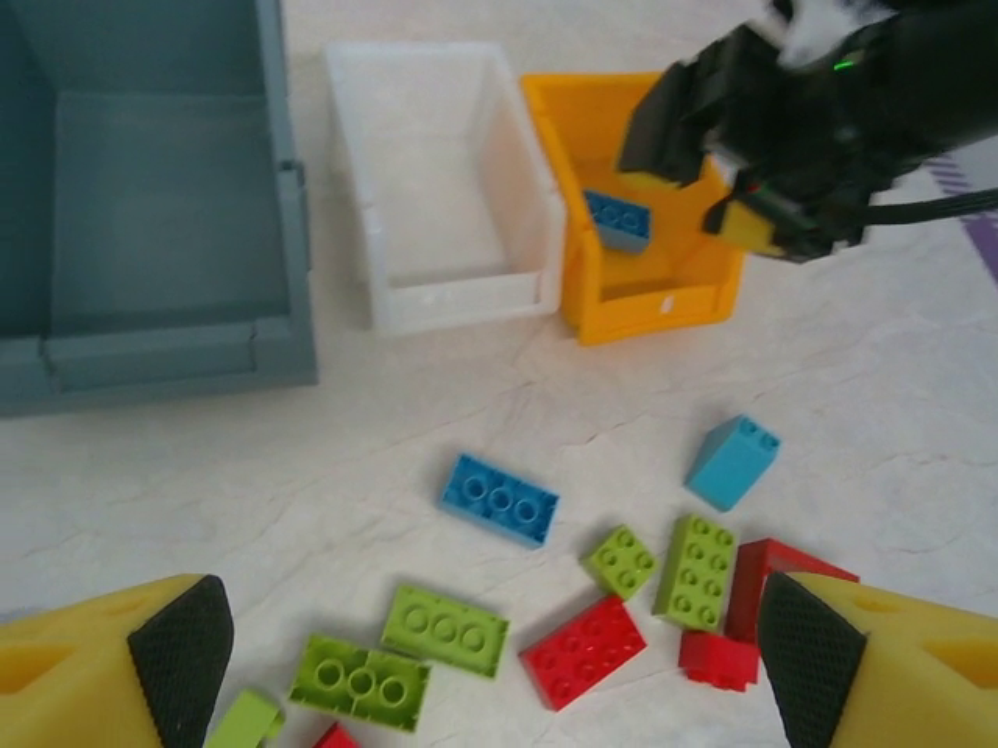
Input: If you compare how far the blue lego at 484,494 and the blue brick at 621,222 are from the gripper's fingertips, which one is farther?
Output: The blue brick
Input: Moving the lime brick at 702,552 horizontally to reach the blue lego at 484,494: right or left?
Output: Left
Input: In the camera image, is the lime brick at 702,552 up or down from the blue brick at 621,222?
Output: Down
